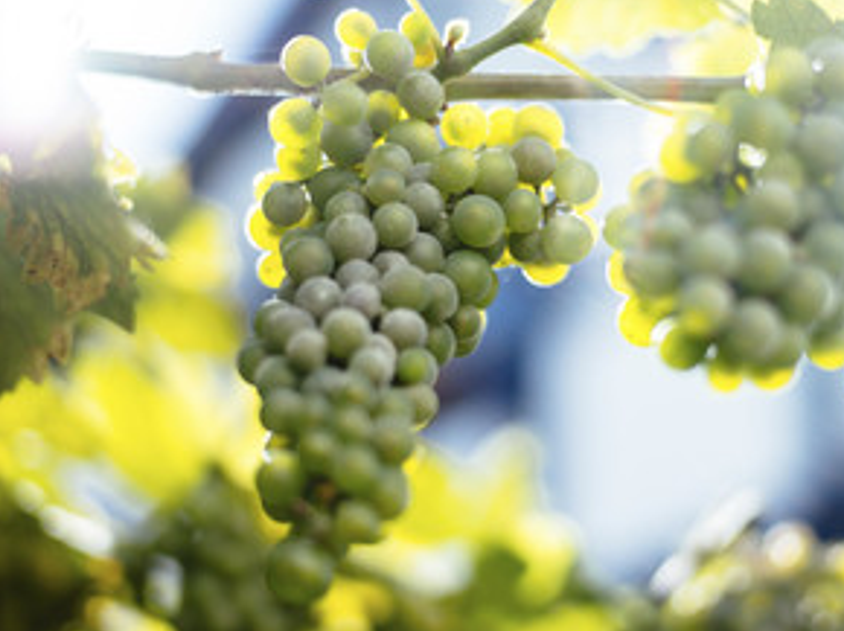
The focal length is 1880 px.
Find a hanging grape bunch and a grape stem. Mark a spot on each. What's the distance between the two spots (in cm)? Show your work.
Hanging grape bunch: at (385, 274), depth ≈ 48.9 cm
Grape stem: at (534, 85), depth ≈ 53.5 cm
Difference across the image ≈ 6.6 cm
Depth difference = 53.5 − 48.9 = 4.6 cm
Total distance = √(difference across the image² + depth difference²) = √(6.6² + 4.6²) = 8.0 cm
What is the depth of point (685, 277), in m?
0.45
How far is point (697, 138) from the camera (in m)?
0.46
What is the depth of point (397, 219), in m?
0.49
